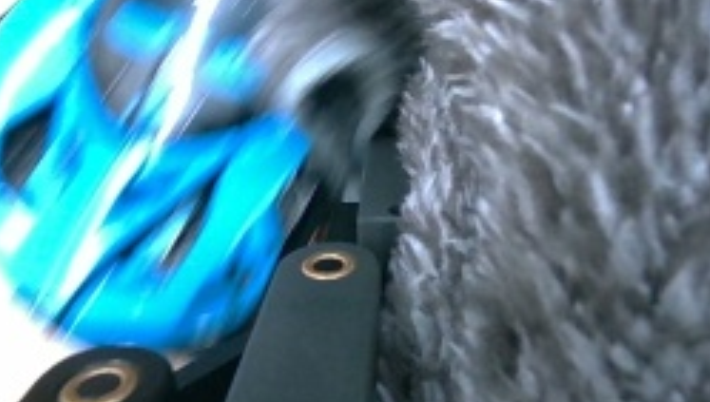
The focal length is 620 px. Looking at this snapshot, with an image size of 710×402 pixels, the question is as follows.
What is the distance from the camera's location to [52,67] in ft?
0.365

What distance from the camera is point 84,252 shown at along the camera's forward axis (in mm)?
107

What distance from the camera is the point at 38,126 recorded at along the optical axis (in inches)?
4.55

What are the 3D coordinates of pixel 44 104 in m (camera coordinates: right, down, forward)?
(-0.054, -0.017, 0.115)

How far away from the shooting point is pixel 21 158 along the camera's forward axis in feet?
0.381

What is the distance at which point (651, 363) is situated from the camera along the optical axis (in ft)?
0.172

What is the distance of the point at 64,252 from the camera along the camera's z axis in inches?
4.23

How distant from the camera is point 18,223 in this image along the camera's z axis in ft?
0.383

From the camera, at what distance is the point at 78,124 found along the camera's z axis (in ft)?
0.352

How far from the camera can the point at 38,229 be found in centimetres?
11.4
